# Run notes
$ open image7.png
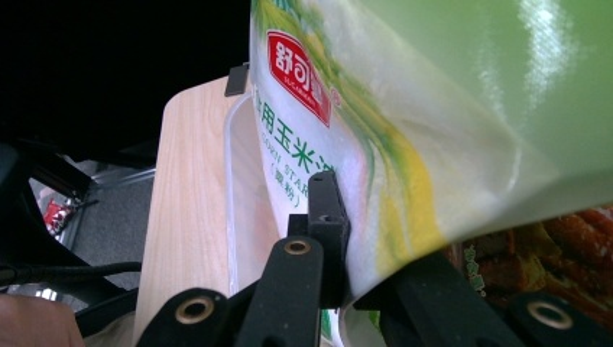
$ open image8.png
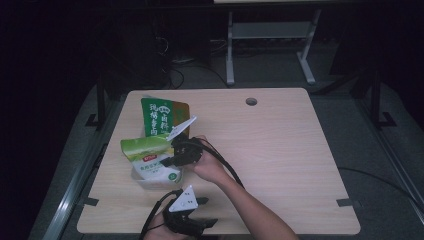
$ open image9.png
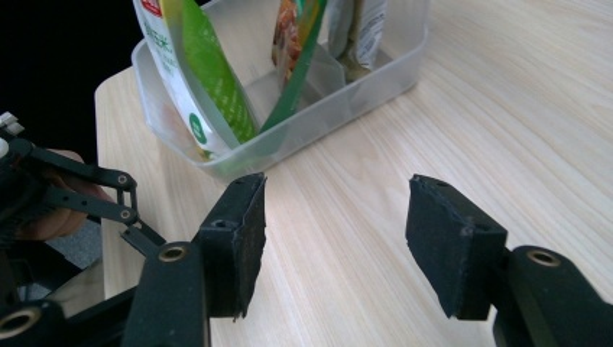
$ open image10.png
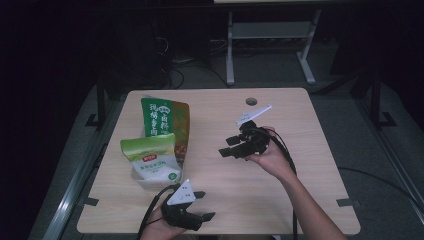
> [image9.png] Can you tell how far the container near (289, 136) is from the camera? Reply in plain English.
Approximately 26.3 cm.
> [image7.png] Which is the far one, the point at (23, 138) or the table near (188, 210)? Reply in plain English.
Farther: the point at (23, 138)
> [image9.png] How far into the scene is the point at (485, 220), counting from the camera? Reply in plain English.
7.2 cm, roughly.
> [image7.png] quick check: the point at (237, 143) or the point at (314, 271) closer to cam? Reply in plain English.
The point at (314, 271) is in front.
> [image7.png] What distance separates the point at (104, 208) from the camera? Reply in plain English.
Depth: 117.9 cm.
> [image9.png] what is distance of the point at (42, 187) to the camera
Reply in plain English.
I'd say 18.3 cm.
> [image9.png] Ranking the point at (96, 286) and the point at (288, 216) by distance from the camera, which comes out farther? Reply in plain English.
I'd go with the point at (96, 286).
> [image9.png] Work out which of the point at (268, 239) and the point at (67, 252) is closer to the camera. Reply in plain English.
Closer: the point at (268, 239)
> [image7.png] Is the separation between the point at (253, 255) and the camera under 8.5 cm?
no
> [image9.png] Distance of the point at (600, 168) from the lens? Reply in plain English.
Maybe 21.7 cm.
